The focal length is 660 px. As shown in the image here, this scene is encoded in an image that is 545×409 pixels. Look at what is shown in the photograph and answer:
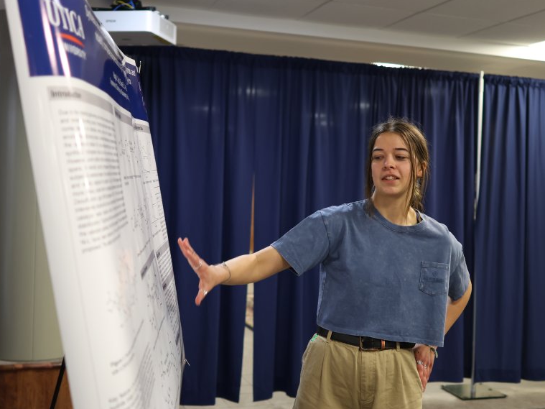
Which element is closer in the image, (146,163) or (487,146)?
(146,163)

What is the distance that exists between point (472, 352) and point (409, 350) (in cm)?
310

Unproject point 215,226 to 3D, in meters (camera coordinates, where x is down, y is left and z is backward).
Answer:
(0.15, 0.38, -4.45)

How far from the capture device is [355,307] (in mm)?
2019

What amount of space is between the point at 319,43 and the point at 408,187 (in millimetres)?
3217

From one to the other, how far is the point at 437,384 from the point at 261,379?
4.87ft

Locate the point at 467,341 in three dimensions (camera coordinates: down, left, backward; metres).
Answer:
(1.06, -1.51, -5.09)

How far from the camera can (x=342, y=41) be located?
16.4ft

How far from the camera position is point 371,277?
2009 mm

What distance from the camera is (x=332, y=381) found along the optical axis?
6.65ft

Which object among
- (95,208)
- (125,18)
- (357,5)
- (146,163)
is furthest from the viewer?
(357,5)

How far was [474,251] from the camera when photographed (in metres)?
4.98

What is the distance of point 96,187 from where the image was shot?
0.94m

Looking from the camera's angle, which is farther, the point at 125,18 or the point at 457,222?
the point at 457,222

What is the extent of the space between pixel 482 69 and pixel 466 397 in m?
2.76

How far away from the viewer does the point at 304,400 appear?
6.75ft

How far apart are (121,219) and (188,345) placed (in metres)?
3.48

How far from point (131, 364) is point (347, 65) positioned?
13.3 ft

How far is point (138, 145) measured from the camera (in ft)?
5.04

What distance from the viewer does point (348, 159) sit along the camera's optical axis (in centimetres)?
479

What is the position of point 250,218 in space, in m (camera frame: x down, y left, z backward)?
(0.09, 0.15, -4.55)

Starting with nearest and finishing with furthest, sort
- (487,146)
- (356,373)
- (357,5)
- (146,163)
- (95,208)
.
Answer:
(95,208) → (146,163) → (356,373) → (357,5) → (487,146)

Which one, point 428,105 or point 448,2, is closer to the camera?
point 448,2
